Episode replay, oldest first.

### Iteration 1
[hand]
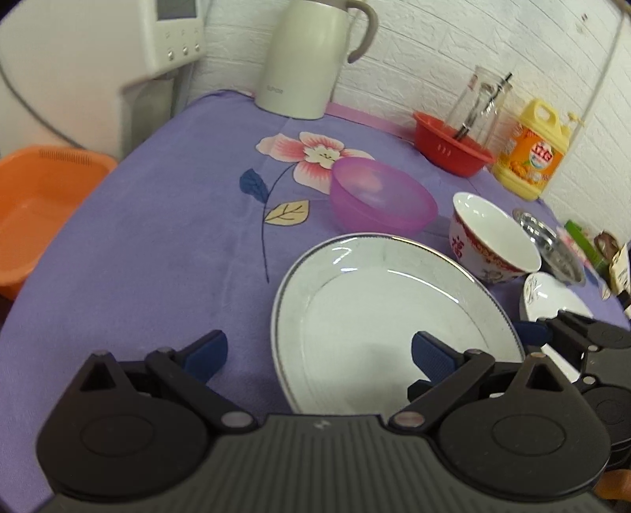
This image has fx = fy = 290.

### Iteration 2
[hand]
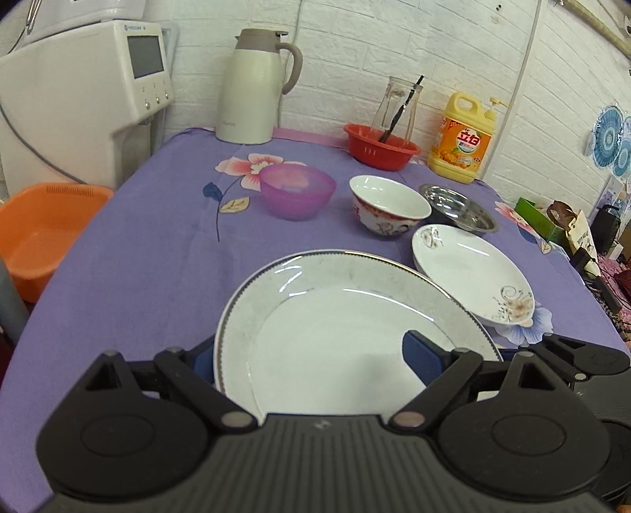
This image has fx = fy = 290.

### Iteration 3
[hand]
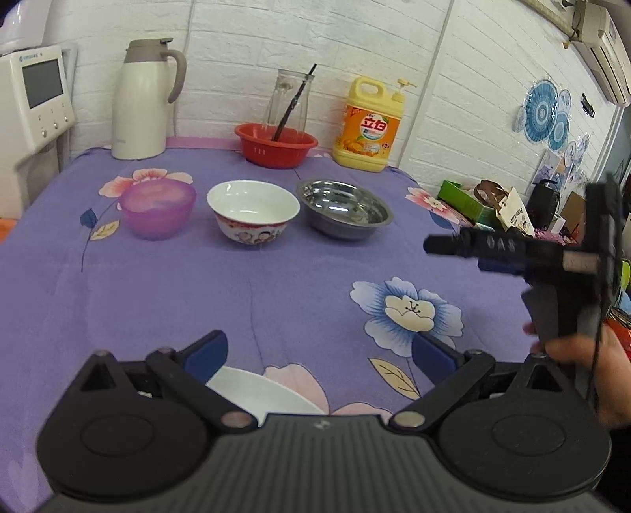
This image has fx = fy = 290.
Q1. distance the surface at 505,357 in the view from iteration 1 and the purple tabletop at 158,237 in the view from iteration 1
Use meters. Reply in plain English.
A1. 0.256 m

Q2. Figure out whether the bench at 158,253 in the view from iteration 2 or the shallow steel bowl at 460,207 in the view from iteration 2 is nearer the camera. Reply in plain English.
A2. Closer: the bench

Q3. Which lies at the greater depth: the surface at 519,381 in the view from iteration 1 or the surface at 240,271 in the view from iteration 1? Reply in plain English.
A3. the surface at 240,271 in the view from iteration 1

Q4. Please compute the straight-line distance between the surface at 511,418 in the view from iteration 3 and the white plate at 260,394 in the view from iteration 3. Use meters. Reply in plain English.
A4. 0.151 m or so.

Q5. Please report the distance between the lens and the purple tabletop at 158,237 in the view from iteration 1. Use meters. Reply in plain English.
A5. 0.182 m or so.

